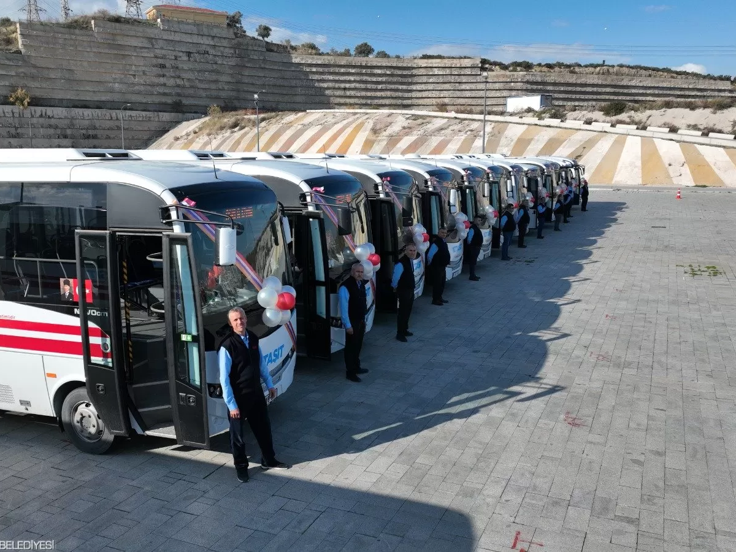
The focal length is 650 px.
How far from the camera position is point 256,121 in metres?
67.2

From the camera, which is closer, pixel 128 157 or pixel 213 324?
pixel 213 324

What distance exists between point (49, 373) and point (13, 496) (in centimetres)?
122

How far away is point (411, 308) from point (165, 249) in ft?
18.3

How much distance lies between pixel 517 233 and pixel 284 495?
17.9 m

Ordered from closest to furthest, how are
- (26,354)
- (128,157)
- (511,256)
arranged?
1. (26,354)
2. (128,157)
3. (511,256)

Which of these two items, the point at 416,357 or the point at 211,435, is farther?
the point at 416,357

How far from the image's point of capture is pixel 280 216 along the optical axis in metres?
7.45

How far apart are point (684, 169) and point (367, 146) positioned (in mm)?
26504

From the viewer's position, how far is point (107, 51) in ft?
233

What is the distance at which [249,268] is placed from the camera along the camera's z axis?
671 cm

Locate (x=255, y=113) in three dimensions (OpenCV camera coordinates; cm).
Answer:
(-1295, -1867, 7420)

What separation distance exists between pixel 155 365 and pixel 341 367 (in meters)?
3.47

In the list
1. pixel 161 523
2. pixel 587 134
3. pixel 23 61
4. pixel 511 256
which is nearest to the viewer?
pixel 161 523

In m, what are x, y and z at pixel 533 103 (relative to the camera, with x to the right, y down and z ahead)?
(18.08, -18.82, 70.63)

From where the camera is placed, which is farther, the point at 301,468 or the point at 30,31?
the point at 30,31

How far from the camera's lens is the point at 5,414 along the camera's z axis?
7.69 meters

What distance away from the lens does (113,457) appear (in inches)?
258

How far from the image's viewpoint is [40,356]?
254 inches

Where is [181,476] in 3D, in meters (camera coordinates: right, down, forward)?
(-1.79, 1.92, 6.16)

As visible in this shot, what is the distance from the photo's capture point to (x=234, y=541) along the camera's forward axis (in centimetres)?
512

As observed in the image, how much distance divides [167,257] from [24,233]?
1.87 m

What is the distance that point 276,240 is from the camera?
23.8ft
